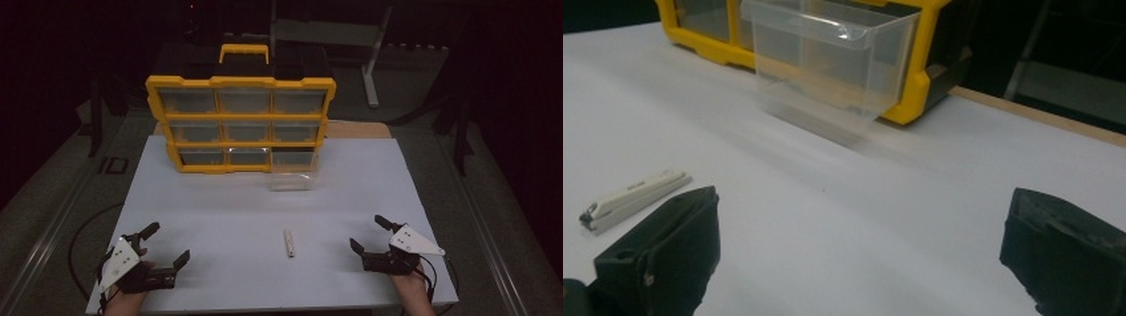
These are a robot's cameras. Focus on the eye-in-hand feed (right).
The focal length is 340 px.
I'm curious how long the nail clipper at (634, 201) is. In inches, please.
Roughly 2.6 inches.
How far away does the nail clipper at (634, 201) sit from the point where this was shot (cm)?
Roughly 21.5 centimetres.
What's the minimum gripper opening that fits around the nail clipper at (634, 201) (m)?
Roughly 0.016 metres.
